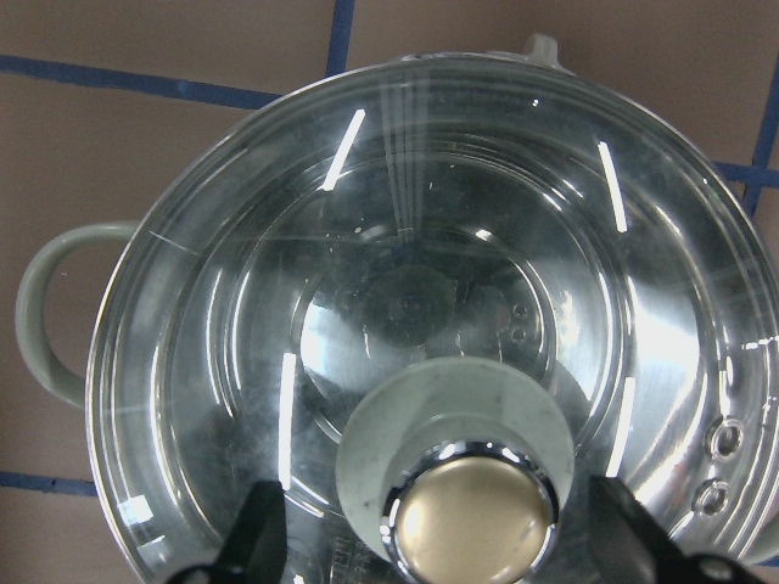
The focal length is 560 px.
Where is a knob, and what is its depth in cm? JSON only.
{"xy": [470, 510], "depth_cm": 13.5}
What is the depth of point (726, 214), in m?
0.18
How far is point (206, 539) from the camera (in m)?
0.20
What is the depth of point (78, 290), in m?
0.32
